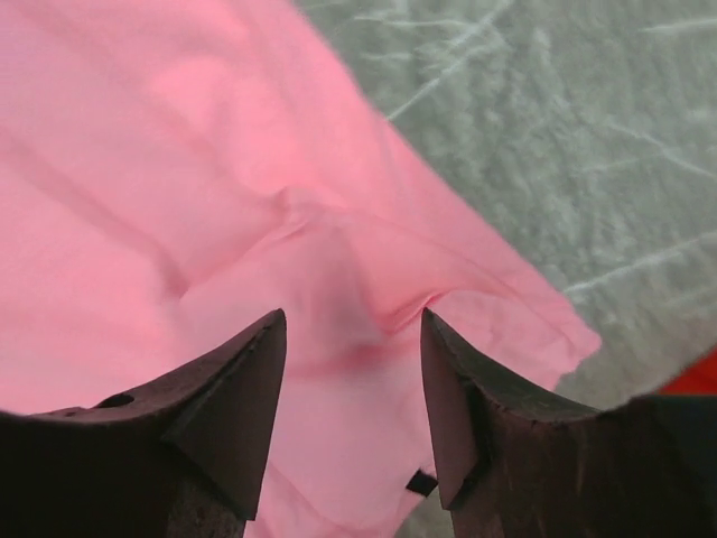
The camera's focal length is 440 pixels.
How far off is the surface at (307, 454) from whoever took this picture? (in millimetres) 263mm.
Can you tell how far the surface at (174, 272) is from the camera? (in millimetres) 205mm.
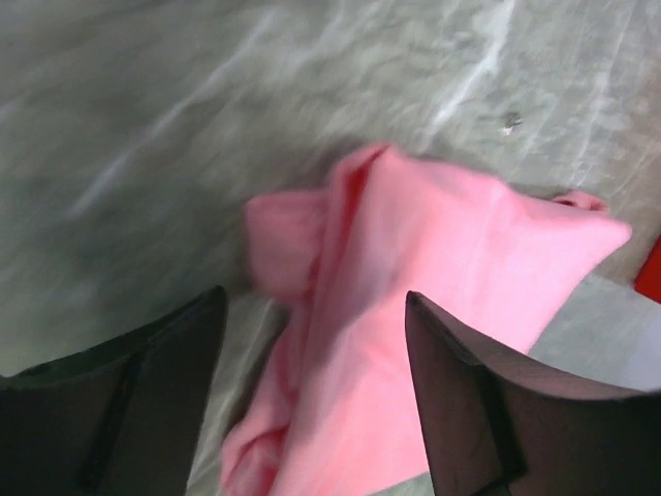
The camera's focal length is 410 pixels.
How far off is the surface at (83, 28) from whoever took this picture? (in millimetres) 96mm.
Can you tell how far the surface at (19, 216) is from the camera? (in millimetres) 105mm.
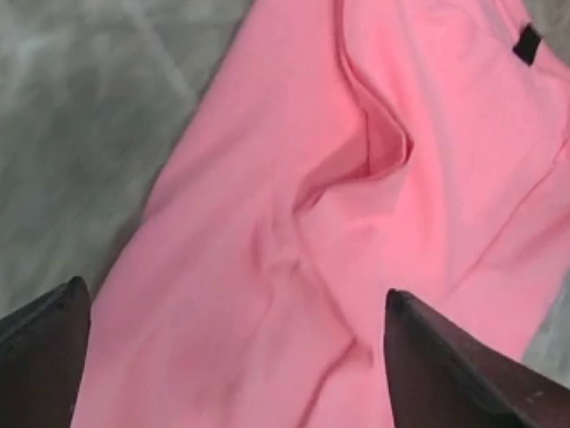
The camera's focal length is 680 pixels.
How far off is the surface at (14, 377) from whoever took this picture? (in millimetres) 104mm.
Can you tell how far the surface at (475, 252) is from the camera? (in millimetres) 376mm.
